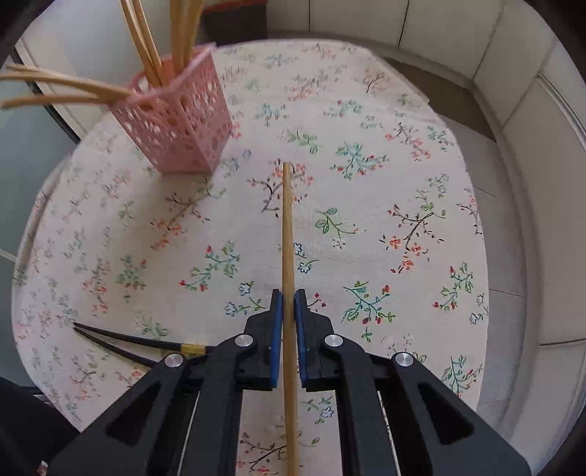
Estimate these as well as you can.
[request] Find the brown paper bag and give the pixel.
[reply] Not found
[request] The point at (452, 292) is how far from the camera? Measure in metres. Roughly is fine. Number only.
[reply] 0.15
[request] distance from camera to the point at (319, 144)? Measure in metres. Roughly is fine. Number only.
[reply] 0.21
